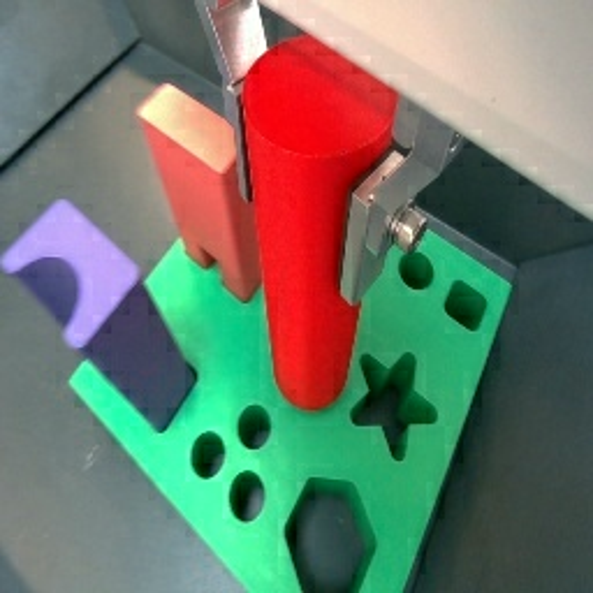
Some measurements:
Input: checking depth order, pixel (151, 121) or pixel (269, 274) nearer the camera?
[A] pixel (269, 274)
[B] pixel (151, 121)
Output: [A]
Input: For my depth test, please say which of pixel (225, 323) and pixel (140, 374) is the farther object.
[A] pixel (225, 323)
[B] pixel (140, 374)
Output: [A]
Input: In terms of depth, which comes first from the camera: pixel (508, 360) or pixel (337, 267)?
[A] pixel (508, 360)
[B] pixel (337, 267)
Output: [B]
Input: What depth does the camera see pixel (357, 350) at?
[A] 25 cm
[B] 13 cm
[C] 49 cm
Output: [A]
Input: What distance is there between pixel (357, 350) and pixel (225, 323)?
[A] 9 cm
[B] 15 cm
Output: [A]
